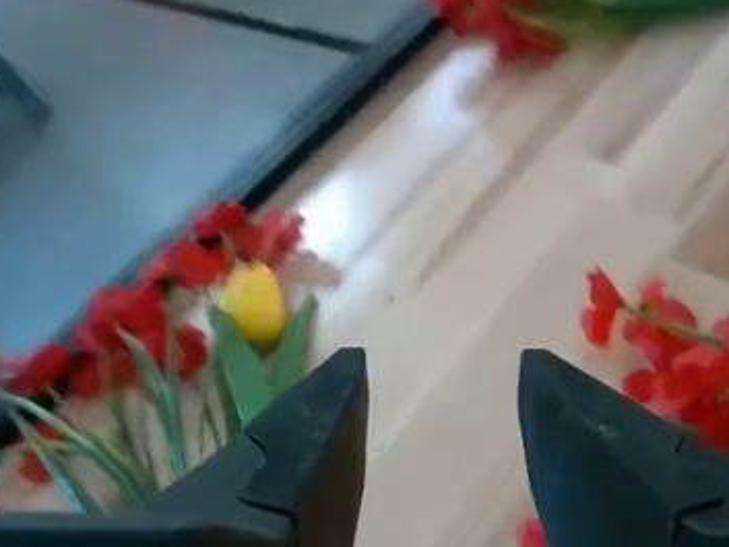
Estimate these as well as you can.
Looking from the camera, on which side of the yellow bloom would you find the red spray, right or left?
=> right
If the yellow bloom were moved halfway toward the red spray, would it then be left of the red spray in the camera's view?
=> yes
